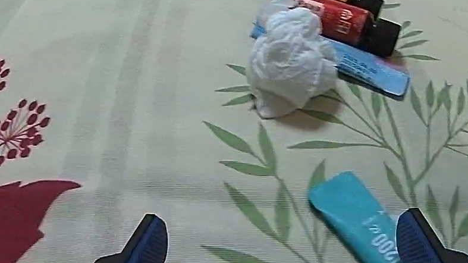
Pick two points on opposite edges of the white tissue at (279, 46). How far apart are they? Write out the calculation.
Actual span ≈ 4.9 cm
Edge pixels: (261, 9), (306, 103)
Span in pixels = √((306 - 261)² + (103 - 9)²) = 104 px
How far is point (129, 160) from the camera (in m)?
0.150
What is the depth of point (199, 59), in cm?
19.3
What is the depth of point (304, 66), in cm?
15.5
